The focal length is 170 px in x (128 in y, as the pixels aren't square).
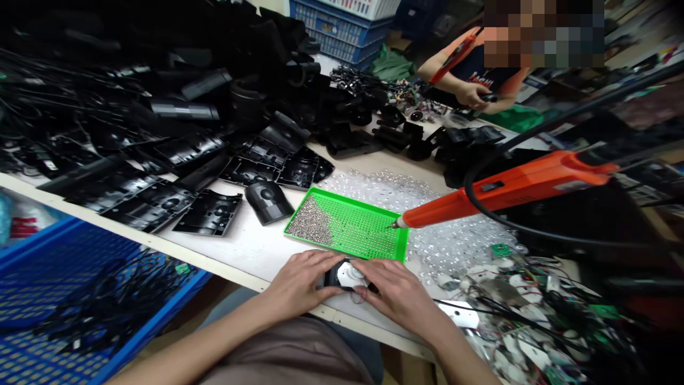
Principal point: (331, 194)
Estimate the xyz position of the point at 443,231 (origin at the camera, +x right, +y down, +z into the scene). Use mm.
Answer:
(254, 111, 387)

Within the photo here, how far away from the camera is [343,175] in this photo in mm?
450

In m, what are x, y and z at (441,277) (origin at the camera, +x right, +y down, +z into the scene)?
(0.225, 0.227, 0.350)

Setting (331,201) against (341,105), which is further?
(341,105)

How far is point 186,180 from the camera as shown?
30.8 cm

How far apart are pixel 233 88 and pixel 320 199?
1.137 ft

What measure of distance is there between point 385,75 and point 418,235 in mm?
2216

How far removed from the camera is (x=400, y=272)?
25.9cm

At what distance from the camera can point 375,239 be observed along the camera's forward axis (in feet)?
1.22

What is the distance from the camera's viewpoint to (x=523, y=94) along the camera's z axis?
2.43 meters

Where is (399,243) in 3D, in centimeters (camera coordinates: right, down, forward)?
(14.6, 14.0, 37.1)

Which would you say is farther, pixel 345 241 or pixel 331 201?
pixel 331 201

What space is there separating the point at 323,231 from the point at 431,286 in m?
0.27

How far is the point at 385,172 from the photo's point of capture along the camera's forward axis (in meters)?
0.51

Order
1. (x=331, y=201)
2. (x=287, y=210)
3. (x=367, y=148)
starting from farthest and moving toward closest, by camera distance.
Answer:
(x=367, y=148), (x=331, y=201), (x=287, y=210)

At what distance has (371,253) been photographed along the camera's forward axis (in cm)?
35.3

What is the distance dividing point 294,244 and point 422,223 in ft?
0.79

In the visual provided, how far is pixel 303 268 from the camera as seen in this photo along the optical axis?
0.26 m

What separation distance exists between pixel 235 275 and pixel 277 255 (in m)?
0.07

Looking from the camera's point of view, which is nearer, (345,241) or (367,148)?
(345,241)

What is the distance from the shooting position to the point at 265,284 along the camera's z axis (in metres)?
0.28

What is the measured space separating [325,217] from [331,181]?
13.1cm

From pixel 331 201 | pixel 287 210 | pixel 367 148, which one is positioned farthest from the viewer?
pixel 367 148
